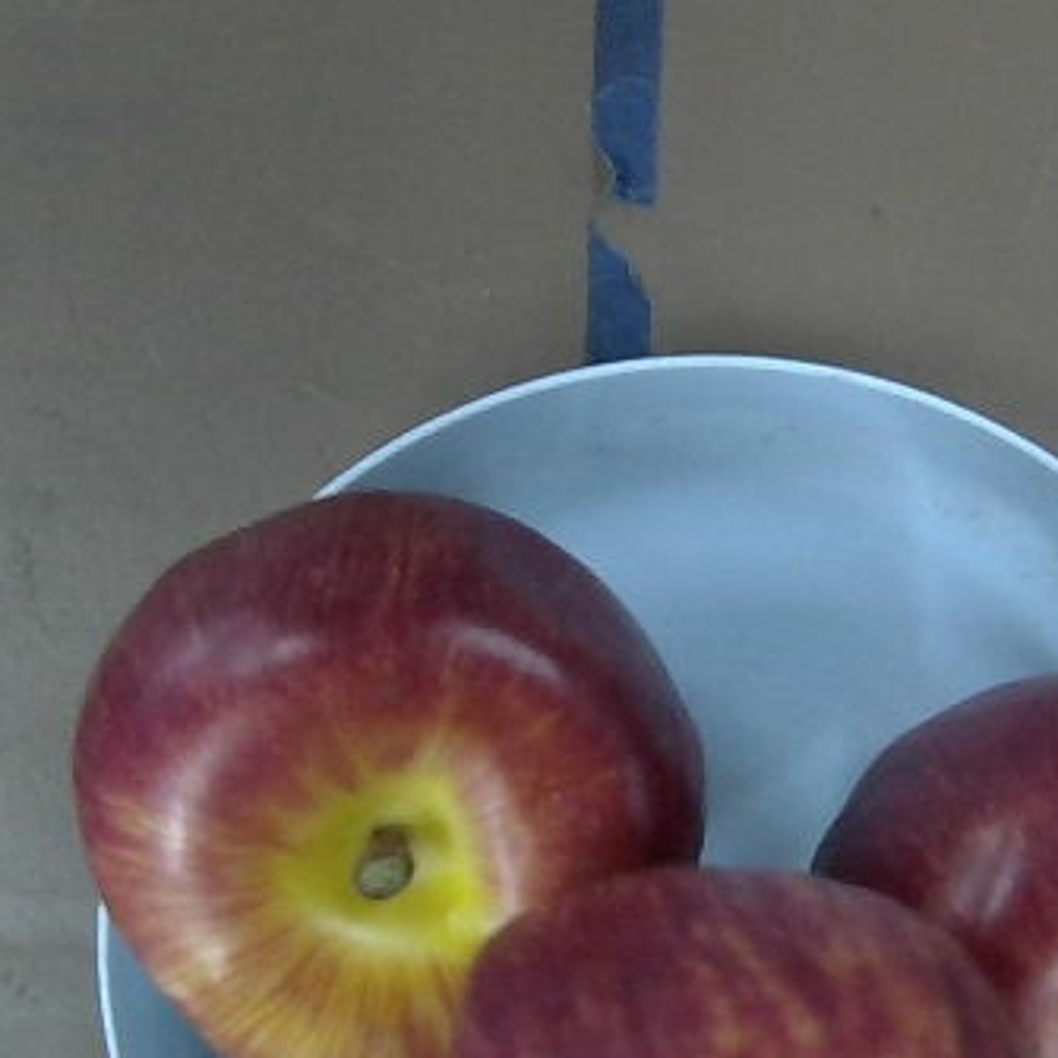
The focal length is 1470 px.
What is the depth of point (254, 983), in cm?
16.7
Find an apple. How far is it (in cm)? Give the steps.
Position in the image: (377, 724)
Endpoints: (153, 977), (585, 566)
Size in the image = sqrt((585 - 153)^2 + (977 - 566)^2) = 596 px
Real size: about 7.1 cm
Depth = focal length * real size / size in the image = 1470 * 7.1 / 596 = 17.5 cm
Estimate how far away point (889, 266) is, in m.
0.228
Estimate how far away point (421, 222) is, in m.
0.226
